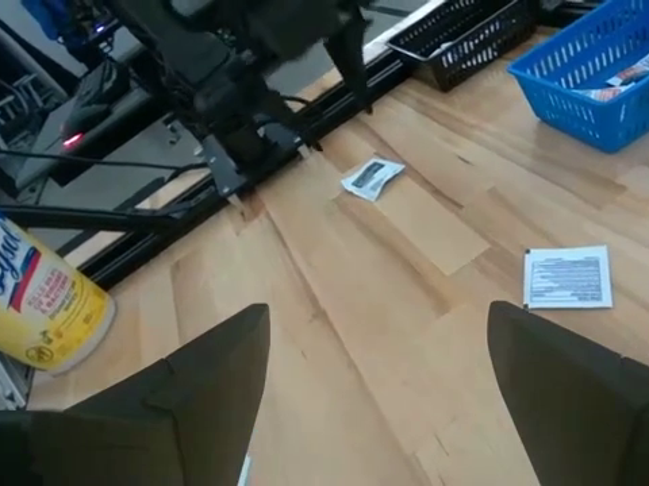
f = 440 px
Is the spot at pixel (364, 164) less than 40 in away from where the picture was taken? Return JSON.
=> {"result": true}
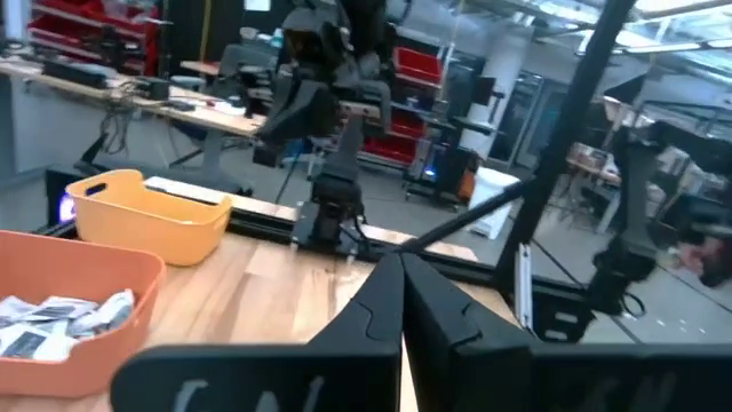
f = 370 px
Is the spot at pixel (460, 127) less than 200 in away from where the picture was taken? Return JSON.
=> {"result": true}
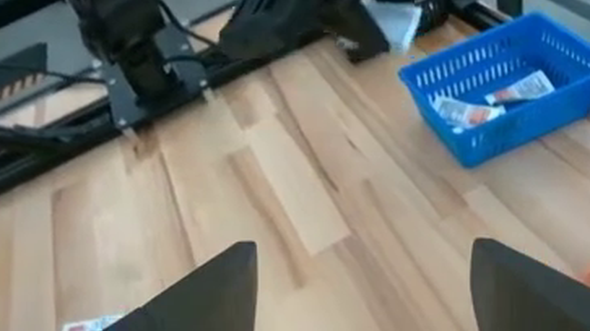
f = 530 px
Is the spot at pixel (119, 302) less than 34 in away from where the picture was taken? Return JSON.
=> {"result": true}
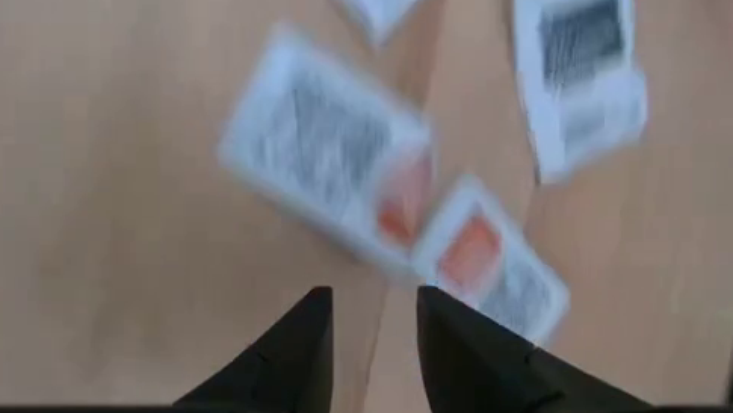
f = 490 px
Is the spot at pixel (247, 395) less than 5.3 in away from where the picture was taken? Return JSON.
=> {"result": true}
